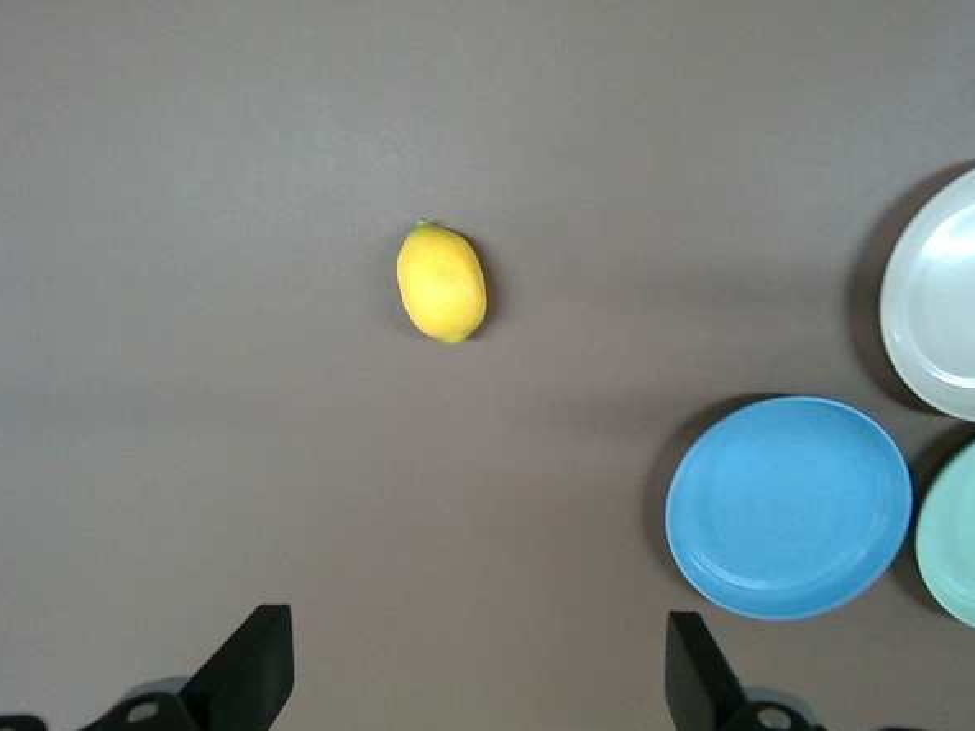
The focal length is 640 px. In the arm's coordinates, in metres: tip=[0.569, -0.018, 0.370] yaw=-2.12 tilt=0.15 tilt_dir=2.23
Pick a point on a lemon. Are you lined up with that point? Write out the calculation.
Lemon: at (440, 271)
Going straight down, the gripper lands at: (531, 375)
Offset right in the picture: about -0.061 m
Offset up in the picture: about 0.087 m
Picture right, in the arm's axes = (cos(yaw), sin(yaw)) = (cos(-2.12), sin(-2.12)) = (-0.522, -0.853)
Picture up, in the arm's axes = (-sin(yaw), cos(yaw)) = (0.853, -0.522)
Move = offset right * picture right + offset up * picture up = -0.061 * (-0.522, -0.853) + 0.087 * (0.853, -0.522) = (0.106, 0.007) m
New position = tip + move = (0.569, -0.018) + (0.106, 0.007) = (0.675, -0.011) m
Distance to move = sqrt(0.106^2 + 0.007^2) = 0.106 m
Lined up (within 0.02 m)? 0.106 >= 0.02, so no
